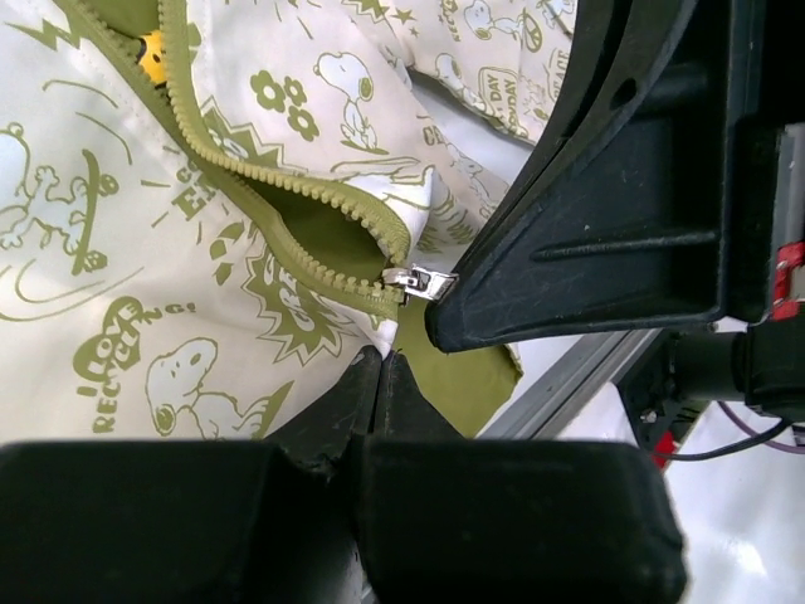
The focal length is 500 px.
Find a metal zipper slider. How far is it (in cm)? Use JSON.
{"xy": [420, 282], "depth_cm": 14.6}
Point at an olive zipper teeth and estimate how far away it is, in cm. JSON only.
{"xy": [381, 298], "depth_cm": 14.8}
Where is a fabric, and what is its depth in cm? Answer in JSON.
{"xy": [196, 244], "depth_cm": 20.3}
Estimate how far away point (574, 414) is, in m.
0.381
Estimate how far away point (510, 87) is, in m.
0.336
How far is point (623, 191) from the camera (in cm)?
13.2
